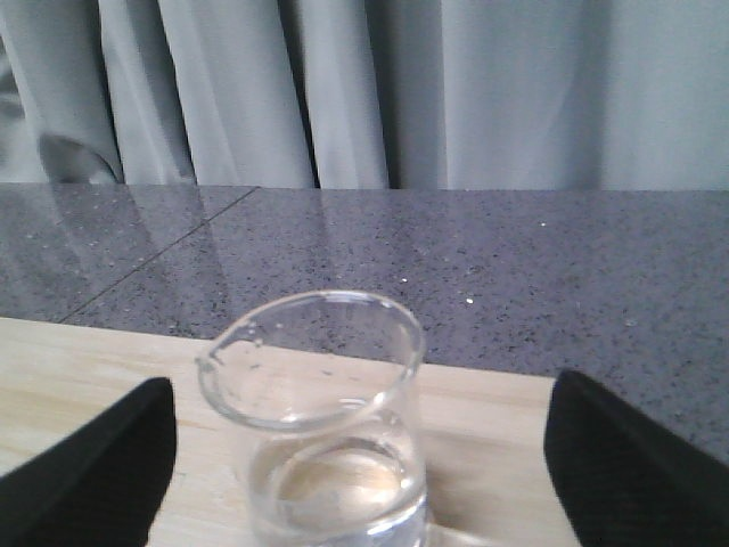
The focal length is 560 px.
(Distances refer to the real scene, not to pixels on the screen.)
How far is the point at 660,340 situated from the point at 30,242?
429mm

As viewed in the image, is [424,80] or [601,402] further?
[424,80]

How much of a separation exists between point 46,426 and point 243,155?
32.2cm

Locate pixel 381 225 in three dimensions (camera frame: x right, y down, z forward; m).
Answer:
(0.009, -0.025, 0.385)

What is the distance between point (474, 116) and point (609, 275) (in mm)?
167

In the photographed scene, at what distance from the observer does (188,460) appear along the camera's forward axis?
0.586 feet

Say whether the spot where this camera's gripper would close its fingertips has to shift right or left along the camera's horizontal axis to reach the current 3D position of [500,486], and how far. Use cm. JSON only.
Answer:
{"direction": "right", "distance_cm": 3.6}

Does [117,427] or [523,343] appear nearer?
[117,427]

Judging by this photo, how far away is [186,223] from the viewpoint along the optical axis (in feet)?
1.405

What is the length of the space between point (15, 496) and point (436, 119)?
0.397 metres

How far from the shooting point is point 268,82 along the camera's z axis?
45.0 centimetres

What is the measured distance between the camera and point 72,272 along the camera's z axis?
36.9cm

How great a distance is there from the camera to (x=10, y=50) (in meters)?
0.494

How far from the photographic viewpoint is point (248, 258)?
360 millimetres

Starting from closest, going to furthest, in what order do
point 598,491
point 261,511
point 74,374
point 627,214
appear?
1. point 598,491
2. point 261,511
3. point 74,374
4. point 627,214

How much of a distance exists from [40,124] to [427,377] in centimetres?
48.9

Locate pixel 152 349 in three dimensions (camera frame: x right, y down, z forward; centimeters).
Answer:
(-9.3, 3.8, 24.0)

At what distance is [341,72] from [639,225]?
9.20 inches

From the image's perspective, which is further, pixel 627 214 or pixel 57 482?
pixel 627 214

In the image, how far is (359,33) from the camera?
0.404 metres

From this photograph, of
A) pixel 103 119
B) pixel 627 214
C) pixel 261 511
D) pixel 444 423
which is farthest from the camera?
pixel 103 119

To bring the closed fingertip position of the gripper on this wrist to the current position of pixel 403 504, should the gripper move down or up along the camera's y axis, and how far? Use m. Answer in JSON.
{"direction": "down", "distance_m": 0.030}

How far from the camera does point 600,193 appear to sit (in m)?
0.396

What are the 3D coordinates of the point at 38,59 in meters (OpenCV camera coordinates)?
(-0.289, -0.177, 0.493)

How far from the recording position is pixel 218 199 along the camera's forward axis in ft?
1.556

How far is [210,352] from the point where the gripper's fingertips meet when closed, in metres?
0.038

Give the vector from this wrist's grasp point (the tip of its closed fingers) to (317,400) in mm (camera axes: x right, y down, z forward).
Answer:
(-15, 8, 42)
